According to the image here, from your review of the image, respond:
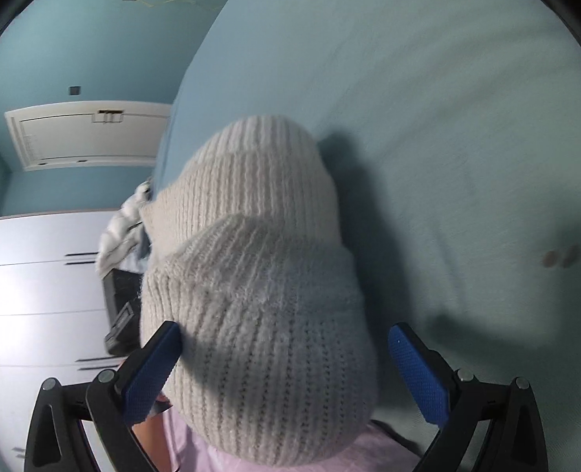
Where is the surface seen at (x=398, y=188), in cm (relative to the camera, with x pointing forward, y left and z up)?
(14.5, -7.0, 3.2)

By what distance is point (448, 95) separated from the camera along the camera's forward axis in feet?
0.360

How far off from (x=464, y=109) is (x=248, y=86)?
315 millimetres

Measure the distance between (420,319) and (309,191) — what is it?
10.4 centimetres

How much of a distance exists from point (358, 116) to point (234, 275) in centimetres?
15.6

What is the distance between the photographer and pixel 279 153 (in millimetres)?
139

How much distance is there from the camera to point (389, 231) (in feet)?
0.491

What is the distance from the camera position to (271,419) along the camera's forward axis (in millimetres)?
80

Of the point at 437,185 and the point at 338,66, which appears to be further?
the point at 338,66

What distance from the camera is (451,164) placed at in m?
0.113

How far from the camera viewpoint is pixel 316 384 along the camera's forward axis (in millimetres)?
90

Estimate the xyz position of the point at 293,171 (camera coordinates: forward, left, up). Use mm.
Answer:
(137, -2, 37)

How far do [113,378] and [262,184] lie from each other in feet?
0.374

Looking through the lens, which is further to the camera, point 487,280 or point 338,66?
point 338,66

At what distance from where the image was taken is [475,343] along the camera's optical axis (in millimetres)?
97

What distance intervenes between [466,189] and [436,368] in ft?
0.312

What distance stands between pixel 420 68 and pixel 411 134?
0.055 metres

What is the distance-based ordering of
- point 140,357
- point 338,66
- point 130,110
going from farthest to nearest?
point 130,110 → point 338,66 → point 140,357

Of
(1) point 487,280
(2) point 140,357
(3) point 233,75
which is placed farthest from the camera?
(3) point 233,75

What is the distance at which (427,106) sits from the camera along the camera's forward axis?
0.407 ft

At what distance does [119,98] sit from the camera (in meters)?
1.407

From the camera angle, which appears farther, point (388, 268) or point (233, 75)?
point (233, 75)

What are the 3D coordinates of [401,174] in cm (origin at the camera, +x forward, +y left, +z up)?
(14.3, -7.2, 4.1)
